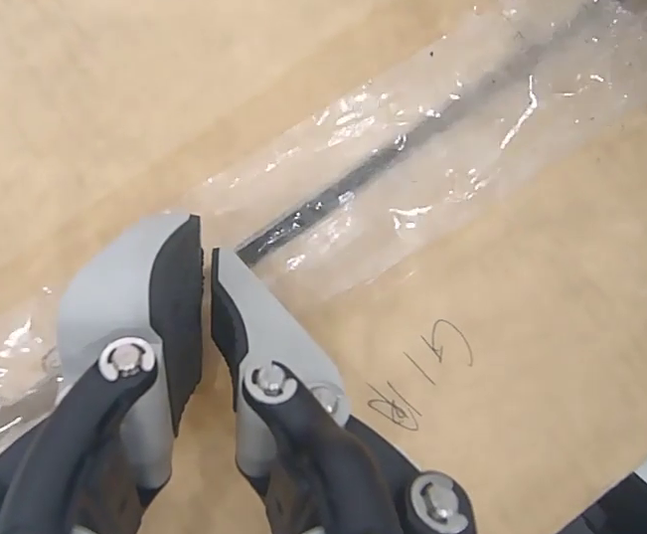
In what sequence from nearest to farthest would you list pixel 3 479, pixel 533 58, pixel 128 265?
pixel 3 479
pixel 128 265
pixel 533 58

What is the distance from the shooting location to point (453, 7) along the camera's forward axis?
153mm

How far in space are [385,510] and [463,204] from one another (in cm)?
10.0

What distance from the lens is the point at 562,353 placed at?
0.517 ft

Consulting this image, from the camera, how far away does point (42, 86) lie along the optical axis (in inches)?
5.06

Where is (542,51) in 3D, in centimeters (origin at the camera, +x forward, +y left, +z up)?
(15.7, -6.5, 6.5)

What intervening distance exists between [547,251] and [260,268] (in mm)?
84

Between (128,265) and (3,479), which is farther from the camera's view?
(128,265)

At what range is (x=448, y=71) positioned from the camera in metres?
0.150

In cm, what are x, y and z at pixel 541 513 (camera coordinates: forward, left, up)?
(15.4, -6.2, -7.1)

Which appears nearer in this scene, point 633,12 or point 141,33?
point 141,33

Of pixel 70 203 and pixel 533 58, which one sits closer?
pixel 70 203

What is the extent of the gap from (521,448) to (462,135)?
93 mm

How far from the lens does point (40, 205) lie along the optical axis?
0.411 feet

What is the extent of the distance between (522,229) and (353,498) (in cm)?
10.9

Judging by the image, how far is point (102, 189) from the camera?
0.424 ft

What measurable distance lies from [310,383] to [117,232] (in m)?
0.074

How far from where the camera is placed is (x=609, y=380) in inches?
6.36

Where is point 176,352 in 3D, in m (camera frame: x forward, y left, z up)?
(0.101, 0.032, -0.019)

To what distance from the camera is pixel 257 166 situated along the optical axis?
0.452 ft

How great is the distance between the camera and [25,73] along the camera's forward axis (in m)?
0.128

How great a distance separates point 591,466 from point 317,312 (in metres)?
0.093

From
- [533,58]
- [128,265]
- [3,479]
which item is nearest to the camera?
[3,479]
